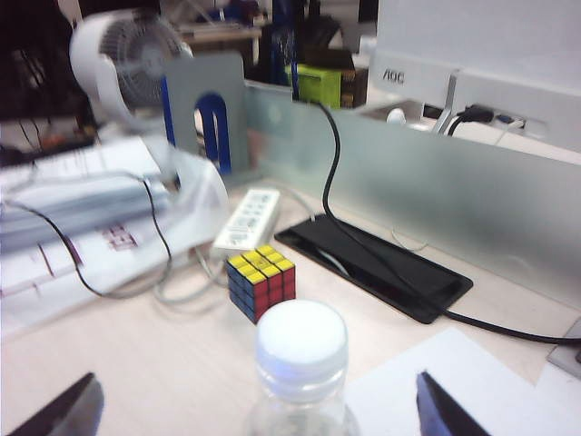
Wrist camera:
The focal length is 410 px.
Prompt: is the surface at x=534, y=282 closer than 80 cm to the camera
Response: yep

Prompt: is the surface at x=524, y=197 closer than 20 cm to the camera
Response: nope

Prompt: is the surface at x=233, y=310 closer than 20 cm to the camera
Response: nope

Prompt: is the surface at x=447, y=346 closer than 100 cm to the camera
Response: yep

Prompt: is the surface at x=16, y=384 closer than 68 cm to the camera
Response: yep

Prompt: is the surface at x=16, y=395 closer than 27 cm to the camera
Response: nope

